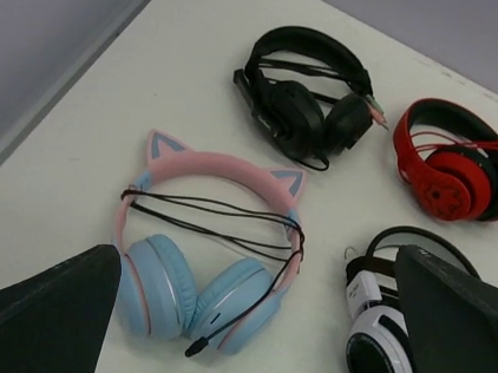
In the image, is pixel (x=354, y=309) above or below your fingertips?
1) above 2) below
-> 2)
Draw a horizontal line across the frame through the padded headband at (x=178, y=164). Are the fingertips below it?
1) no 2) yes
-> 2)
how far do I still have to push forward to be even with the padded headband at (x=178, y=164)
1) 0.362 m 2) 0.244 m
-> 2)
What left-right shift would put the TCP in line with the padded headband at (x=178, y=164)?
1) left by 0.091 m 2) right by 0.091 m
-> 1)
